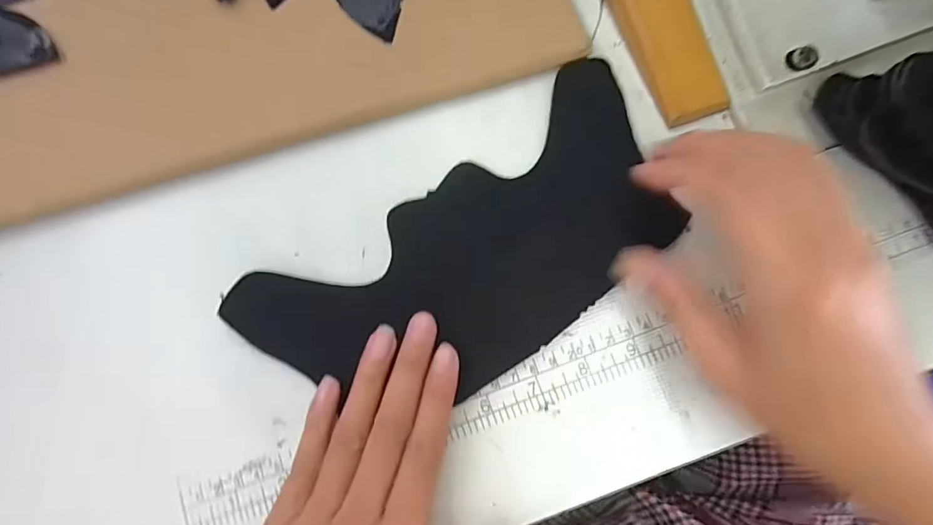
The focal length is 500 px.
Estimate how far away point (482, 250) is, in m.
0.246
